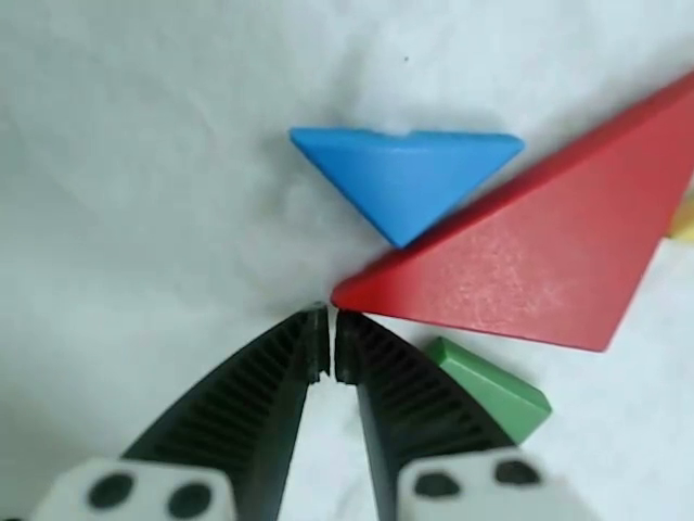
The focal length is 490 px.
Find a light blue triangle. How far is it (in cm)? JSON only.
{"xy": [407, 175], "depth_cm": 10.1}
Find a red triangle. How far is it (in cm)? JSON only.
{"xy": [531, 262], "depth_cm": 11.1}
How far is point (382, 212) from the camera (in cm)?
10.4
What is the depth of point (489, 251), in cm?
11.0
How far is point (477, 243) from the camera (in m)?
0.109
